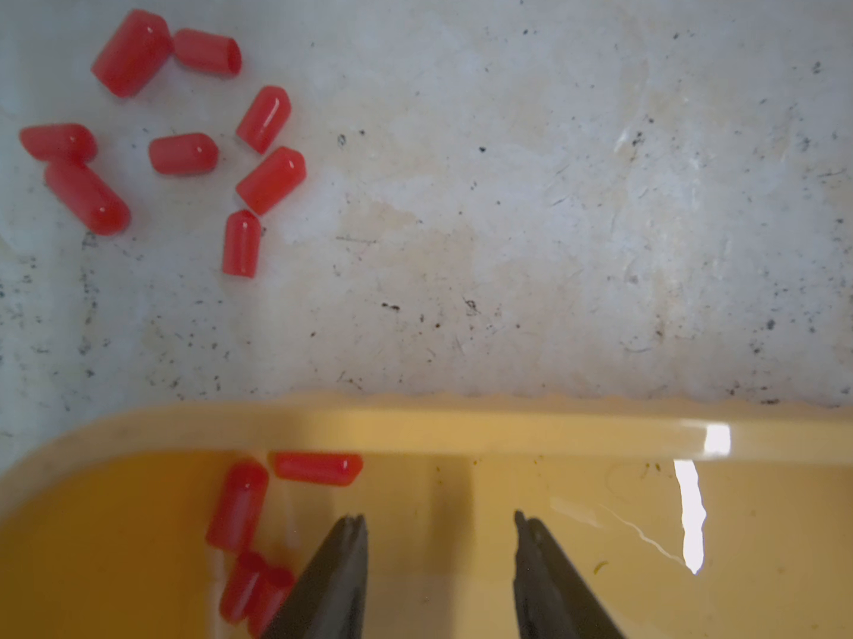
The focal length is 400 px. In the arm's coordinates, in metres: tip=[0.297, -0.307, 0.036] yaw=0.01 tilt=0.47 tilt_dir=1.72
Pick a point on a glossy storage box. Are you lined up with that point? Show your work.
Glossy storage box: at (732, 518)
Going straight down, the gripper lands at: (427, 483)
Error right in the image ≈ 0.086 m
Error up in the image ≈ -0.007 m
Image right, in the arm's axes = (cos(yaw), sin(yaw)) = (cos(0.01), sin(0.01)) = (1.000, 0.010)
Image up, in the arm's axes = (-sin(yaw), cos(yaw)) = (-0.010, 1.000)
Move = error right × image right + error up × image up = 0.086 × (1.000, 0.010) + (-0.007) × (-0.010, 1.000) = (0.086, -0.006) m
Target = tip + move = (0.297, -0.307) + (0.086, -0.006) = (0.383, -0.313) m
Length of the move = √(0.086² + (-0.006)²) = 0.086 m
Lined up (within 0.02 m)? 0.086 ≥ 0.02, so no
